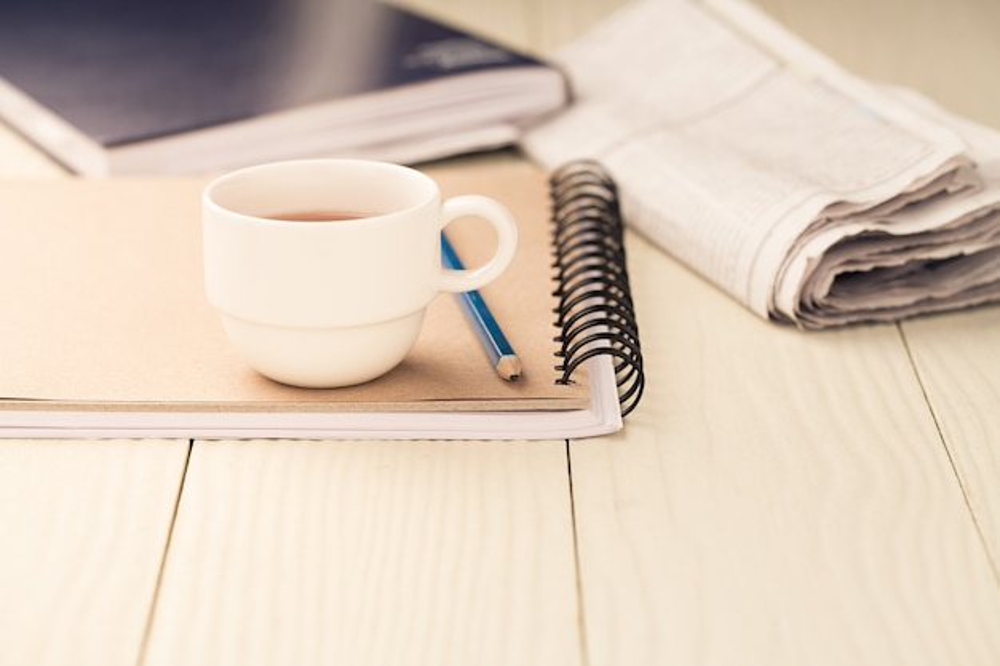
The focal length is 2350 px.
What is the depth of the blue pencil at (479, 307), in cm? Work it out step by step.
Opposite edges: (440, 246), (519, 379)
Physical size parallel to the image plane ≈ 4.6 cm
Apparent size = √((519 − 440)² + (379 − 246)²) = 155 px
Distance from the camera = focal length × physical size ÷ apparent size = 2350 × 4.6 ÷ 155 = 69.7 cm
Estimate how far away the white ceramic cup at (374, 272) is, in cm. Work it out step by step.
Opposite edges: (202, 260), (513, 260)
Physical size parallel to the image plane ≈ 8.8 cm
Apparent size = 513 − 202 = 311 px
Distance from the camera = focal length × physical size ÷ apparent size = 2350 × 8.8 ÷ 311 = 66.5 cm
